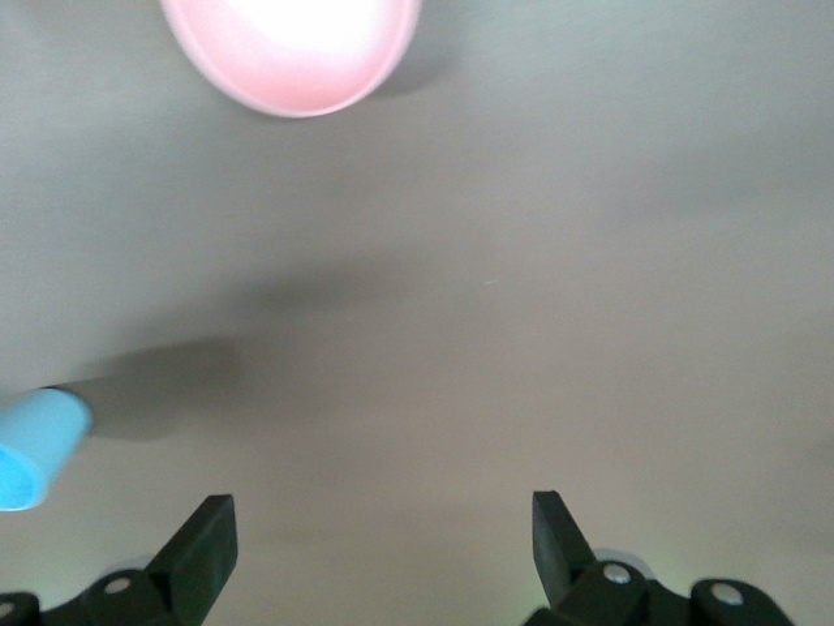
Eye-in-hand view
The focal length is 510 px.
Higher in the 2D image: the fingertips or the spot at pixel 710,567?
the fingertips

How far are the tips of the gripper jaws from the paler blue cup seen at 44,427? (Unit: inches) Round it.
16

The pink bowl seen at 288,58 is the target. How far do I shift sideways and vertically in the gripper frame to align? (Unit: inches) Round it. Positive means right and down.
[-3, -8]

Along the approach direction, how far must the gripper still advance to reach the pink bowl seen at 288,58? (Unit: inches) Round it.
7

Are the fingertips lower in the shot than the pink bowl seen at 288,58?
yes

